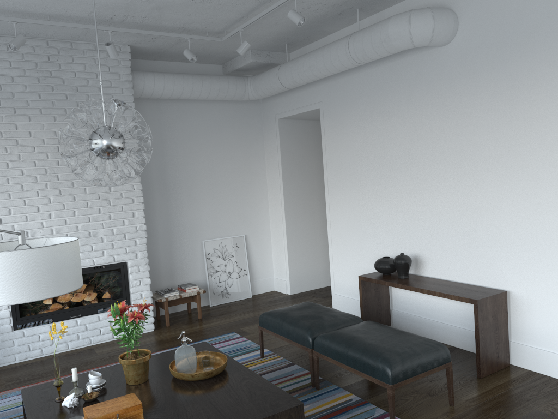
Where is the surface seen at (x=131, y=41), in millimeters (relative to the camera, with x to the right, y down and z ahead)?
(-1593, -1811, 5224)

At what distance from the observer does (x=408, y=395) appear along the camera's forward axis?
3542 millimetres

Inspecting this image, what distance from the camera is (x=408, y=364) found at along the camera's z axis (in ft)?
10.2

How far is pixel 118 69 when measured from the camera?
208 inches

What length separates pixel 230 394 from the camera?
2.86m

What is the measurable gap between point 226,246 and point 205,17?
10.2 feet

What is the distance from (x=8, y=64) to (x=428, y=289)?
4473 millimetres

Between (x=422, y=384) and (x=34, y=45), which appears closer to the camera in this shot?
(x=422, y=384)

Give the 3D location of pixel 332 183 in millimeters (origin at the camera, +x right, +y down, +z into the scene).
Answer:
(635, -313, 5718)

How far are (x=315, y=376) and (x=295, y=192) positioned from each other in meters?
3.42

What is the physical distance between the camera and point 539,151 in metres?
3.60

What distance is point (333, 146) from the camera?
564 centimetres

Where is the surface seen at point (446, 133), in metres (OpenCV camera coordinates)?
(1.49, -0.67, 4.29)

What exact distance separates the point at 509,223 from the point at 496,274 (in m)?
0.45

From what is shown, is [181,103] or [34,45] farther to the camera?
[181,103]

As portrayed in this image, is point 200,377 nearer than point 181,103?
Yes

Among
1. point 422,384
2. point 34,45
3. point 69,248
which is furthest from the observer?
point 34,45

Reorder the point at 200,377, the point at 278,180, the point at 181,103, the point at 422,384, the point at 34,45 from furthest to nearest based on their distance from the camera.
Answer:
the point at 278,180 → the point at 181,103 → the point at 34,45 → the point at 422,384 → the point at 200,377

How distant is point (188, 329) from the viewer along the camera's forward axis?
18.1 feet

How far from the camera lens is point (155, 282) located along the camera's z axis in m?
6.14

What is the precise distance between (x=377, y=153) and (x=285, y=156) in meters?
1.90

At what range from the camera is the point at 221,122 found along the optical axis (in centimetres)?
659

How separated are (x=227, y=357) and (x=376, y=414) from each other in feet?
3.60
